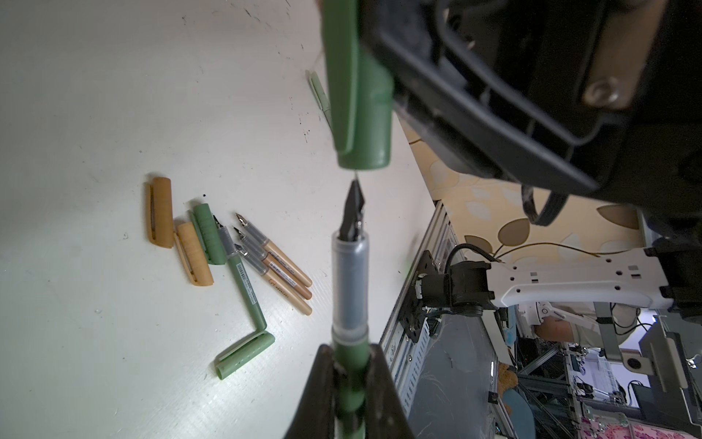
Q1. For this image, is the camera closer to the spot at pixel (424, 226) or not, when compared with the spot at pixel (640, 111)?
(A) Yes
(B) No
A1. B

Q2. How far into the scene is the spot at pixel (563, 128), counting from the camera?
(A) 33 mm
(B) 66 mm
A2. B

Q3. What is the Euclidean distance between the spot at pixel (201, 227) and the spot at pixel (142, 64)?
(A) 69 mm
(B) 152 mm
A3. B

